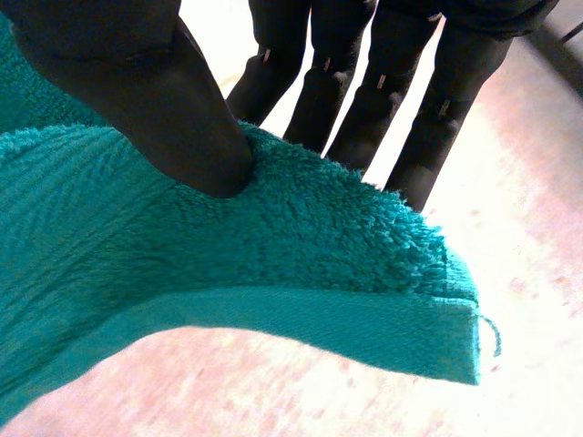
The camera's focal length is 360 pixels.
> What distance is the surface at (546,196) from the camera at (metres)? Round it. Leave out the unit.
0.81
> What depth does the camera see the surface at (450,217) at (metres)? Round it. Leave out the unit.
0.71
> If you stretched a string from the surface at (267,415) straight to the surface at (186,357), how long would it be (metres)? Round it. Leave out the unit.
0.13
